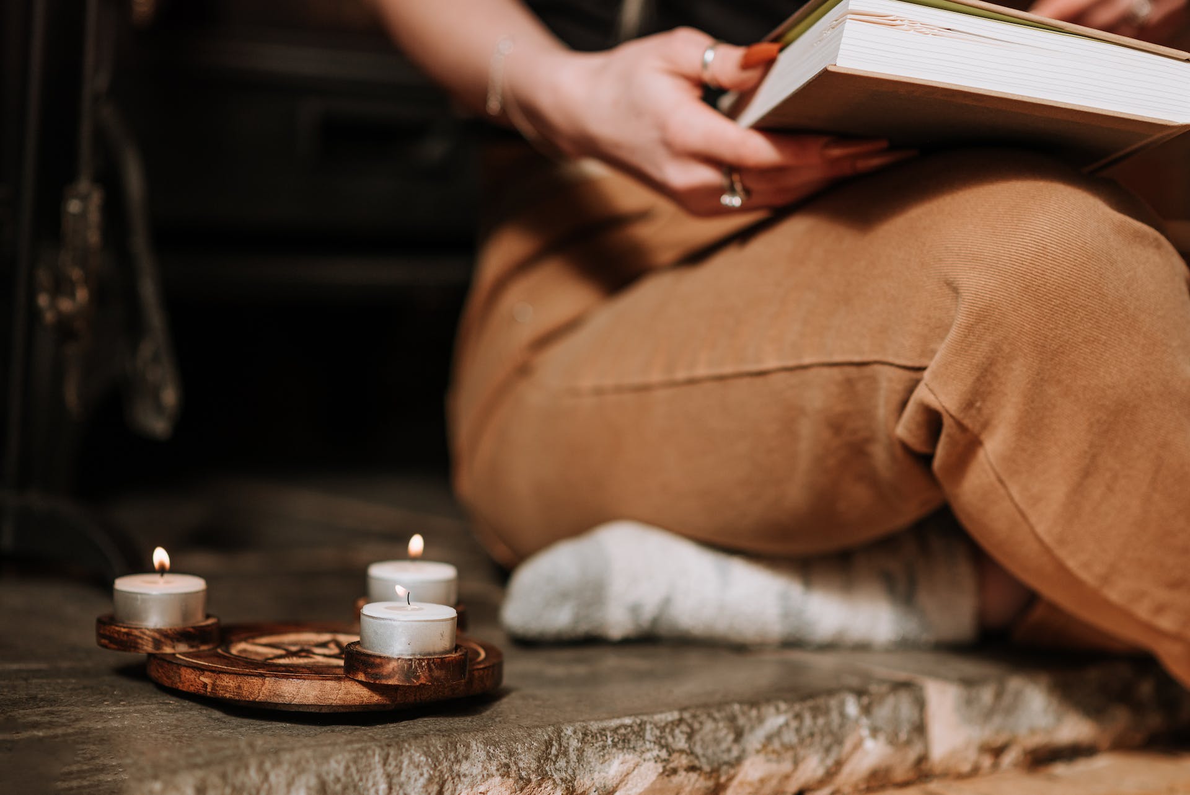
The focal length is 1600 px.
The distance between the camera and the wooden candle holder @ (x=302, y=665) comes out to 64 cm.
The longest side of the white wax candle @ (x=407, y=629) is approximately 4 cm.
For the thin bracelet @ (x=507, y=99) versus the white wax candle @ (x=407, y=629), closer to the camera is the white wax candle.
